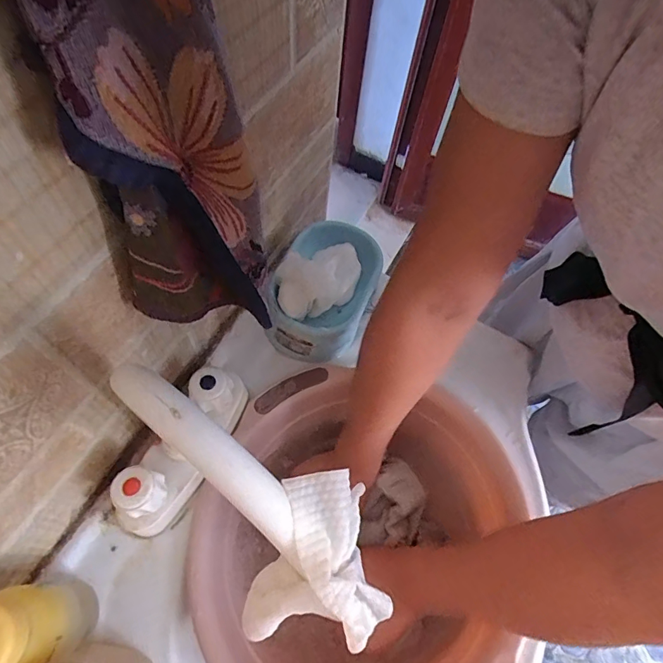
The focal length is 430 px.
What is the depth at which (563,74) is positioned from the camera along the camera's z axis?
0.21m

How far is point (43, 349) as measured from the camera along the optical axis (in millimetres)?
265

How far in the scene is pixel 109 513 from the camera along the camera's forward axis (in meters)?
0.40

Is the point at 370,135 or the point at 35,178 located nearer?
the point at 35,178

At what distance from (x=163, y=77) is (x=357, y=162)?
1.61 m

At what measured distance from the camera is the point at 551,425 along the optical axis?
0.56 metres

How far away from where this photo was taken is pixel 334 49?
426 mm

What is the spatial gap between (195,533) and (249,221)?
292 millimetres

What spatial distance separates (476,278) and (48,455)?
337 millimetres

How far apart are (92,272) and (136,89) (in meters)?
0.13

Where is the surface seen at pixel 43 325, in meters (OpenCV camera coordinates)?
(-0.171, -0.004, 0.256)

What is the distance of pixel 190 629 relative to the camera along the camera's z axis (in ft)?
1.25

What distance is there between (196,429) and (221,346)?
30.0 centimetres

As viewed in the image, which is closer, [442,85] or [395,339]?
[395,339]

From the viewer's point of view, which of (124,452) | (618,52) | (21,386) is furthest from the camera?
(124,452)

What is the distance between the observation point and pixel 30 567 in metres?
0.36

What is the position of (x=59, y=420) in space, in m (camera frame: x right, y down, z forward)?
(-0.195, 0.064, 0.308)

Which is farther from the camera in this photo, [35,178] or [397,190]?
[397,190]

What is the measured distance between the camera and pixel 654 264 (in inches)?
8.71

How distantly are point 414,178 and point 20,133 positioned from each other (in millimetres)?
1362

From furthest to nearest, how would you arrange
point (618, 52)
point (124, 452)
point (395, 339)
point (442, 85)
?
point (442, 85) → point (124, 452) → point (395, 339) → point (618, 52)

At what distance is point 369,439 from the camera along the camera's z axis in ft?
1.34

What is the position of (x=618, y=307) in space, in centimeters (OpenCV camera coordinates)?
(24.8, -2.1, 37.1)
